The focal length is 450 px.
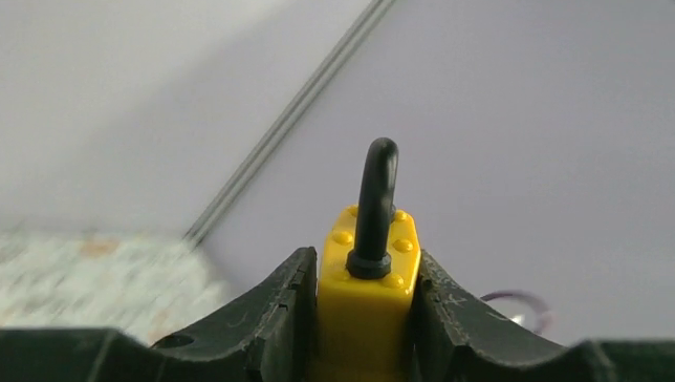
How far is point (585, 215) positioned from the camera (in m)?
0.730

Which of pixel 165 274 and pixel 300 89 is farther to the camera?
pixel 300 89

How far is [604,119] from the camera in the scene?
73.5cm

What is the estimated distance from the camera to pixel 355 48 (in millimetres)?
938

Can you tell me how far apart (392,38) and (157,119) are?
47.4 cm

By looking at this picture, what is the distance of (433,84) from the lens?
34.03 inches

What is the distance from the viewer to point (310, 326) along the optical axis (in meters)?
0.120

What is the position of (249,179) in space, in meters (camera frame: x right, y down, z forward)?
(-0.188, -0.023, 0.997)

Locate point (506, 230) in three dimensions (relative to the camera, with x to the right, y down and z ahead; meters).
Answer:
(0.300, 0.070, 0.778)

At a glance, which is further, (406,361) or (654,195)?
(654,195)

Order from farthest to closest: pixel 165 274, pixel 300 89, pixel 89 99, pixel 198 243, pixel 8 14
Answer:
pixel 198 243
pixel 300 89
pixel 165 274
pixel 89 99
pixel 8 14

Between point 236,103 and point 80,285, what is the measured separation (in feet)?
1.285

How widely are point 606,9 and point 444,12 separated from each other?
0.285 meters

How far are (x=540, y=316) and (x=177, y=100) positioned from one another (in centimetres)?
69.9

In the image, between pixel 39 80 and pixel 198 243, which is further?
pixel 198 243

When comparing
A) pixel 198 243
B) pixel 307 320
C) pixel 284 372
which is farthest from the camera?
pixel 198 243

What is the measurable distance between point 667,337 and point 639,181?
25.0 centimetres

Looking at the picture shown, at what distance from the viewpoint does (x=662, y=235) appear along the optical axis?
68.1cm

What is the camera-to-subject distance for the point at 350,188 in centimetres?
90.7

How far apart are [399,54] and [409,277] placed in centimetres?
85.1

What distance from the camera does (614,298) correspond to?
0.697m

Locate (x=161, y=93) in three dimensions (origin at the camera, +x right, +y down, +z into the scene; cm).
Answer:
(-26.8, -14.8, 71.1)

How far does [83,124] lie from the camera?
653mm
